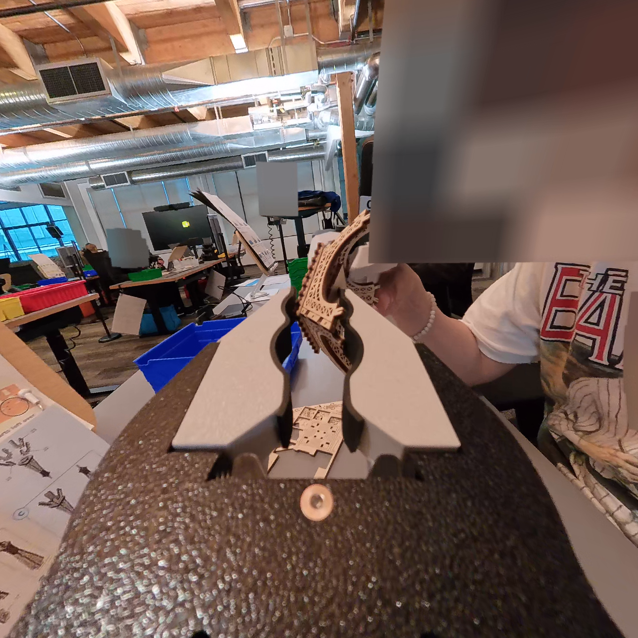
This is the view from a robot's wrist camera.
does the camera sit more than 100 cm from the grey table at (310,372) no
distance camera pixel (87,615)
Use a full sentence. The z-distance from the camera to pixel (87,615) is 3.8 cm.
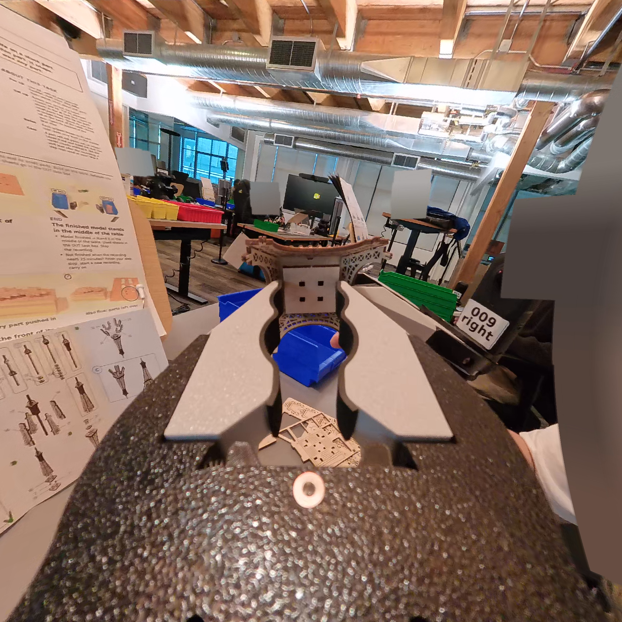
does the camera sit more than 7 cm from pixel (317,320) yes
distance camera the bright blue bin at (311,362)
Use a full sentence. The z-distance from the camera to the bright blue bin at (311,362) is 50.5 cm.
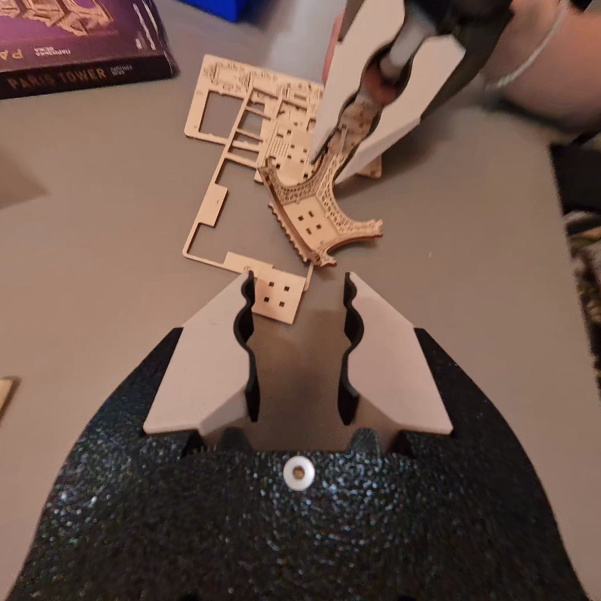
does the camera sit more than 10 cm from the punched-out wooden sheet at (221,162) yes
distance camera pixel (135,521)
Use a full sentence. The z-distance from the camera to pixel (135,521) is 4.4 cm.
